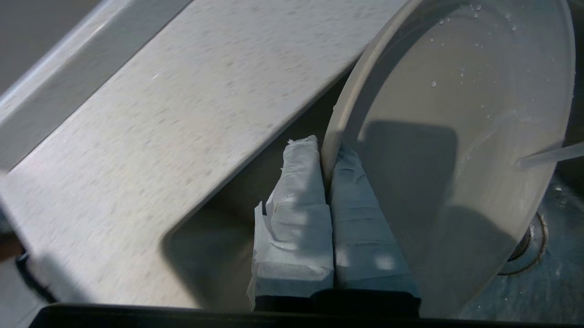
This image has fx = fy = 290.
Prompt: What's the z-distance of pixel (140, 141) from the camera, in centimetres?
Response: ~27.1 cm.

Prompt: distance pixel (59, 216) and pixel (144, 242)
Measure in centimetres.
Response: ~8.7 cm.

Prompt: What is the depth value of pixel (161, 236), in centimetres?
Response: ~24.6 cm.

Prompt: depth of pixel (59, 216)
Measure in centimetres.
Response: ~25.9 cm.

